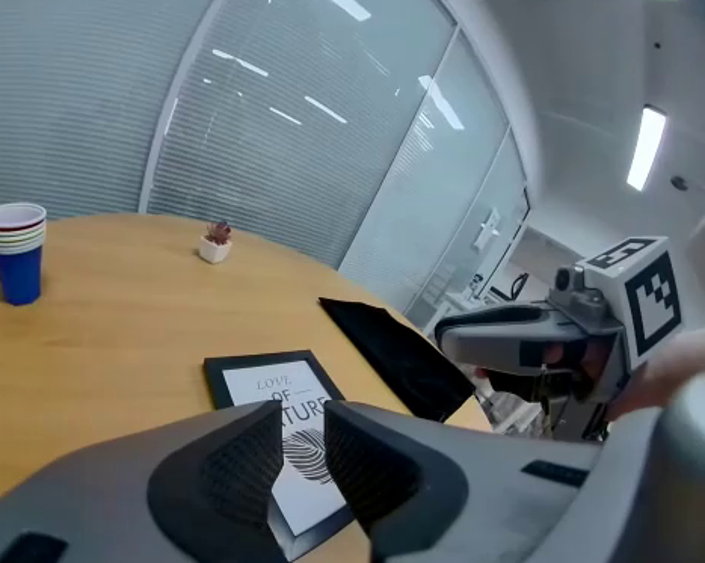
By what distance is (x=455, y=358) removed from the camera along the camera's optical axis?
168 mm

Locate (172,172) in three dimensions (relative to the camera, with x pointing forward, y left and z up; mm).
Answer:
(681, 685, 448)

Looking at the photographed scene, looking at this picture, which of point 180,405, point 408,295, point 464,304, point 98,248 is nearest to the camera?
point 180,405

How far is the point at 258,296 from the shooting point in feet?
1.347

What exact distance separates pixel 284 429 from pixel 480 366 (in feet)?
0.612

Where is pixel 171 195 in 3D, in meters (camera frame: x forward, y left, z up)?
(0.718, 0.718, 0.368)

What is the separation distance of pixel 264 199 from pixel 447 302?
4.813ft

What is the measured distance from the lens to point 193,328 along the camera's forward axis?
0.252m

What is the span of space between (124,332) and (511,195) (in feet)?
11.366

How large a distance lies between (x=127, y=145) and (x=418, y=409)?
45.96 inches

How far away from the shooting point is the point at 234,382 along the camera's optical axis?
209mm

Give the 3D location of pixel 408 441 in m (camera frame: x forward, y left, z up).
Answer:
(0.063, -0.019, -0.050)

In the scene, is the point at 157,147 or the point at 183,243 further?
the point at 157,147

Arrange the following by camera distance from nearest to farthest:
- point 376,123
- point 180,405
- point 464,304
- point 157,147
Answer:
1. point 180,405
2. point 157,147
3. point 376,123
4. point 464,304

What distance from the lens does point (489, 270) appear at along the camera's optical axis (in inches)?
135.21

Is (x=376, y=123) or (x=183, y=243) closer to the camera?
(x=183, y=243)

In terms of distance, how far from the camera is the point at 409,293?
2.216 metres

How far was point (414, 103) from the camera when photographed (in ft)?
3.822

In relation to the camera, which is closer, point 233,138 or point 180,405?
point 180,405

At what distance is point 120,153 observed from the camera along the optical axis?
0.508 m

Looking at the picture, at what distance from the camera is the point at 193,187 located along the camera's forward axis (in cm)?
76.3

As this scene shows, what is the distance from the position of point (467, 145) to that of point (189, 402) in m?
2.163

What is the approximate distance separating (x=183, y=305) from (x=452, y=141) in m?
1.888
